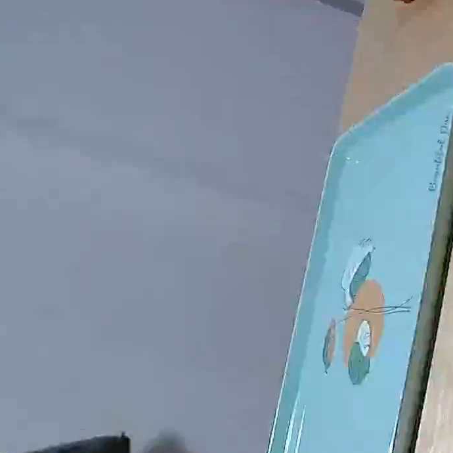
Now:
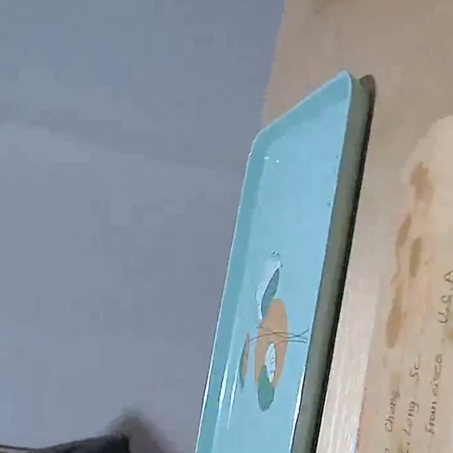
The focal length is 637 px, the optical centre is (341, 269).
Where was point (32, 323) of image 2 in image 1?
[75, 340]
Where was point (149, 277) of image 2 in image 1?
[190, 299]
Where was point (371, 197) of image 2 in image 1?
out of view
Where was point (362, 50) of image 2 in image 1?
out of view
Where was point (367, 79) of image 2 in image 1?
out of view
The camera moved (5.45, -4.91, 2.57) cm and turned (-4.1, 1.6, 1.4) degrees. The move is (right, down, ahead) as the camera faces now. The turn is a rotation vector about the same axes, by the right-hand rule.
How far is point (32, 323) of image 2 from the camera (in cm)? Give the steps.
Same point in image 1: (75, 340)
Lens distortion: too large to triangulate
Depth ≈ 152.5 cm
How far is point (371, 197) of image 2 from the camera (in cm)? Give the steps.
Same point in image 1: out of view, so can't triangulate
Depth ≈ 35.5 cm
